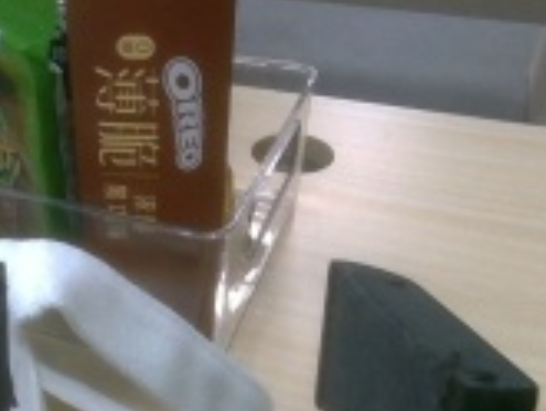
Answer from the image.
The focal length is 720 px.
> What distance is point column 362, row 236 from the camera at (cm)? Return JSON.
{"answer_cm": 39.5}
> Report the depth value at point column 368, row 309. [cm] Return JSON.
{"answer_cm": 9.1}
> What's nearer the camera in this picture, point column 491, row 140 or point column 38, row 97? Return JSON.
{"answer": "point column 38, row 97"}
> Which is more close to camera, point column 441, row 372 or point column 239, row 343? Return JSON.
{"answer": "point column 441, row 372"}
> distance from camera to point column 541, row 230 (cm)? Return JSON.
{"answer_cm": 41.2}
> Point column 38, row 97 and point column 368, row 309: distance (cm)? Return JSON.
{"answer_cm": 18.4}
